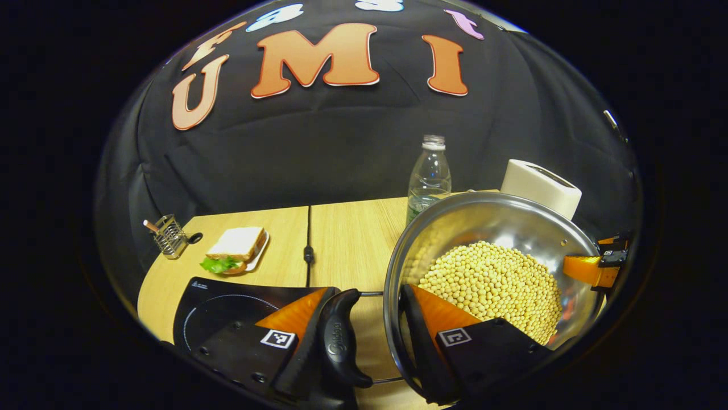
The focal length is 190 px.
In terms of distance to the camera, which is greater: the black handle seen at (339, 341) or pixel (415, 175)?
pixel (415, 175)

distance camera pixel (352, 106)
Measure in cm.
42.2

Estimate how far from the lens pixel (447, 260) is. Measure in cm.
19.3

Which has more distance from the camera: pixel (278, 238) or pixel (507, 209)?
pixel (278, 238)

